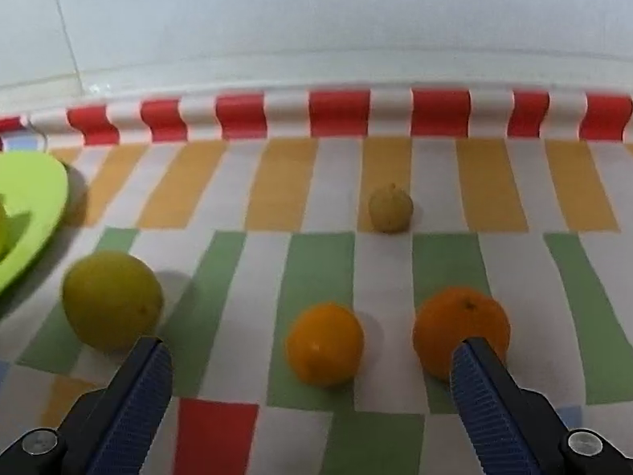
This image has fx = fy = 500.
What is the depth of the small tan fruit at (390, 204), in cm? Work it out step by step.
Real span ≈ 2.8 cm
Edges: (390, 184), (390, 233)
Apparent span = 233 − 184 = 49 px
Depth = focal length × real span ÷ apparent span = 500 × 2.8 ÷ 49 = 28.6 cm
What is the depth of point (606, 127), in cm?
33.9
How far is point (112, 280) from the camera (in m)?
0.214
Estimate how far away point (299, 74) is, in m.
0.373
